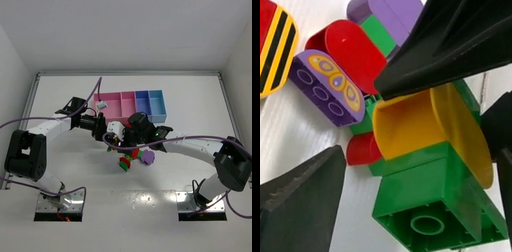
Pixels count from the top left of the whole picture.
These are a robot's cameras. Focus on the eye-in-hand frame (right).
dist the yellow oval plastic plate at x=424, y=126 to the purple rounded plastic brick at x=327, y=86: 4.7 inches.
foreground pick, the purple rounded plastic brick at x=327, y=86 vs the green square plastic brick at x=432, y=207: The green square plastic brick.
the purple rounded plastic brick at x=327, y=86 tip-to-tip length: 2.5 inches.
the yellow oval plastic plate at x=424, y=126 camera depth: 5.9 inches.
